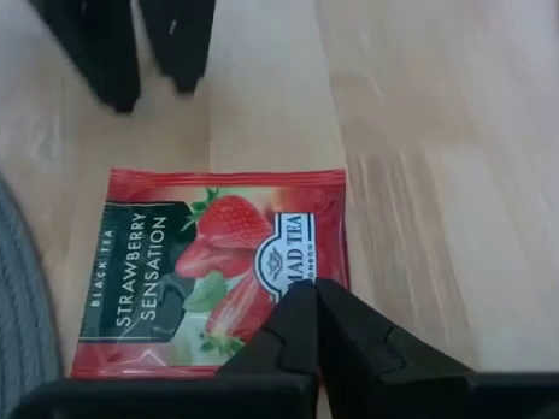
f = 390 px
Question: Which direction along the image's vertical axis must the gripper shift to point at the red strawberry tea sachet at (213, 238)?
Answer: Nudge it up.

Question: What up/down adjustment of the end effector, in its own frame, centers it on the white brand label at (290, 270) (inches)?
Answer: I'd say 0.3 inches up.

Question: Distance of the white brand label at (290, 270) from the lens (inches)?
Answer: Somewhere near 4.1 inches.

Question: Is the separation between the dark green label at (139, 290) and the tool tip below 3.3 inches? True or false?
Answer: True.

Question: The red strawberry tea sachet at (213, 238) right of the gripper? True or false?
Answer: False.

